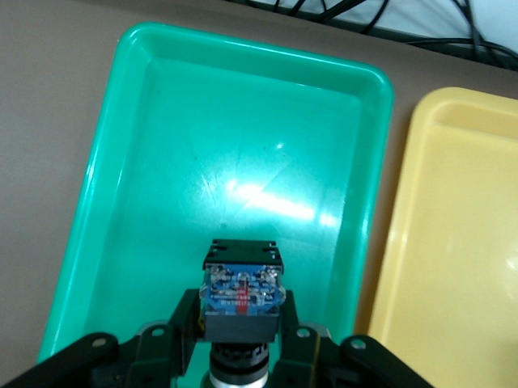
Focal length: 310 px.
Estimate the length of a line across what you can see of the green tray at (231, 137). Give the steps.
True size ≈ 24.8 cm
Edge pixels: (82, 188), (367, 241)
Size in the image = √((367 - 82)² + (241 - 188)²) = 290 px
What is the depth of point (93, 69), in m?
0.303
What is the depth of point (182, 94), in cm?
30.0
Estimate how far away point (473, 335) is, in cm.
28.2
